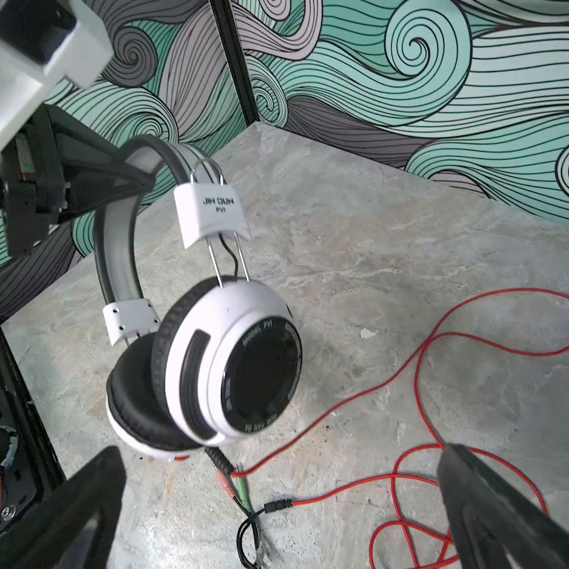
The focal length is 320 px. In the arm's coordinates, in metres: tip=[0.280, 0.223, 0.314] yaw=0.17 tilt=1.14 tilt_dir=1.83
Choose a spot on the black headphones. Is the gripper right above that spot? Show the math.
Black headphones: at (203, 378)
Spot straight below the gripper: (335, 523)
Offset right in the picture ≈ -0.051 m
Offset up in the picture ≈ 0.050 m
Picture right, in the arm's axes = (cos(yaw), sin(yaw)) = (cos(0.17), sin(0.17)) = (0.986, 0.169)
Picture up, in the arm's axes = (-sin(yaw), cos(yaw)) = (-0.169, 0.986)
Move = offset right × picture right + offset up × picture up = -0.051 × (0.986, 0.169) + 0.050 × (-0.169, 0.986) = (-0.059, 0.041) m
Target = tip + move = (0.280, 0.223) + (-0.059, 0.041) = (0.221, 0.264) m
Length of the move = √((-0.059)² + 0.041²) = 0.072 m
Lined up (within 0.02 m)? 0.072 ≥ 0.02, so no
